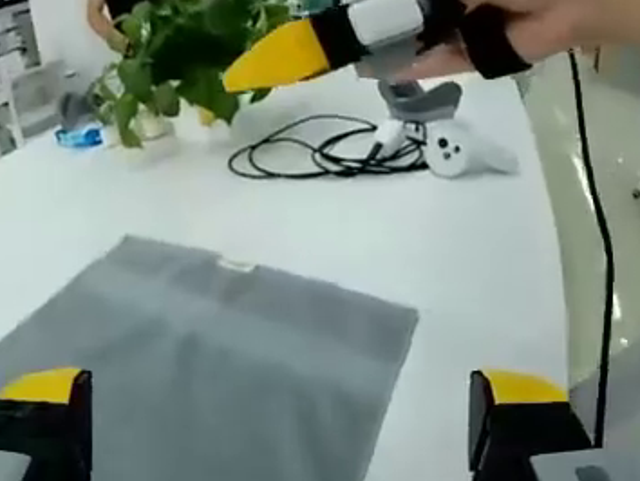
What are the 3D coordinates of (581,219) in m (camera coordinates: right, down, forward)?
(1.529, -0.079, 1.862)

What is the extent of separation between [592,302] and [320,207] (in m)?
1.54

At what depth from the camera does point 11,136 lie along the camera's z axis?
192.6cm

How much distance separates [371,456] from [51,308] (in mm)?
336

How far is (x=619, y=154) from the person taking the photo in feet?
7.91

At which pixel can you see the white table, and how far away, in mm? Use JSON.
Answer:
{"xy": [2, 234], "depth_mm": 447}

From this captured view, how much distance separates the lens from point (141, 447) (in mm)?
218

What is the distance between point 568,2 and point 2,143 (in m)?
2.91

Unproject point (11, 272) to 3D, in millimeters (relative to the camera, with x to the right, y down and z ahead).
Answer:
(-390, 52, 372)

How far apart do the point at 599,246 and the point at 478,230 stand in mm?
1804

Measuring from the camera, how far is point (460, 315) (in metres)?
0.31

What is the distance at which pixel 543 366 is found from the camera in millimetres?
254

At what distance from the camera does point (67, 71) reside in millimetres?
2186

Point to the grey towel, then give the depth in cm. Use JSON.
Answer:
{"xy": [183, 413], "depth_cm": 24.5}

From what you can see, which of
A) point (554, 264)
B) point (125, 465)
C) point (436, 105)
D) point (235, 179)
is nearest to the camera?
point (125, 465)

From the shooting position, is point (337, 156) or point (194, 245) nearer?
point (194, 245)

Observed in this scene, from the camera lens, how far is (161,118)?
0.69m

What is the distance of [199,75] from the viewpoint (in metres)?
0.51

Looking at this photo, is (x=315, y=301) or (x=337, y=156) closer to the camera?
(x=315, y=301)
